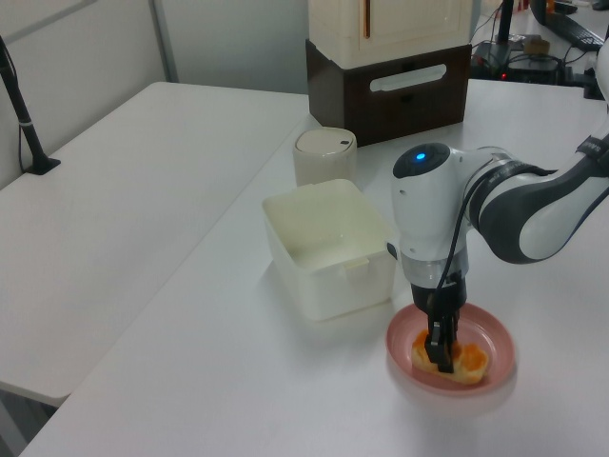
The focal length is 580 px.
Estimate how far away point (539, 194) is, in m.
0.63
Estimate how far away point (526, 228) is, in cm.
62.9
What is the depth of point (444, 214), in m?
0.70
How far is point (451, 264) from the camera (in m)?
0.74
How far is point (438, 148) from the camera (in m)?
0.70
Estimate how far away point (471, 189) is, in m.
0.70
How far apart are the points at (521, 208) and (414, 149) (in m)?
0.15
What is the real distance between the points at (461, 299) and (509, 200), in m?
0.20
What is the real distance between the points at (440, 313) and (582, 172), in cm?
26.9
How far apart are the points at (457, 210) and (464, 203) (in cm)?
2.1
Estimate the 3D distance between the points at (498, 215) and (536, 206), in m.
0.04
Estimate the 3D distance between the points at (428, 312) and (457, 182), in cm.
20.1
